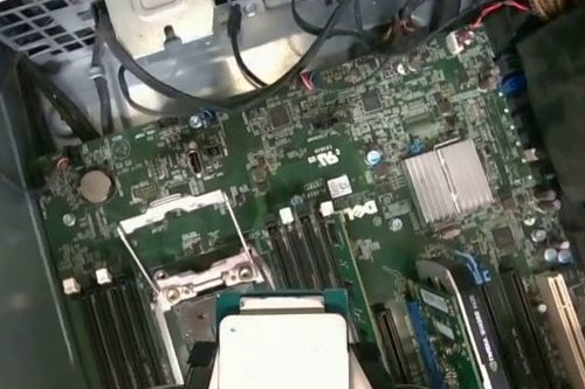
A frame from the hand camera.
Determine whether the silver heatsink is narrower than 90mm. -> yes
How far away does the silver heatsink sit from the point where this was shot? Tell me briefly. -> 278mm or so.
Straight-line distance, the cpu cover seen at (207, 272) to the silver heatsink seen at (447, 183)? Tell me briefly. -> About 154mm apart.
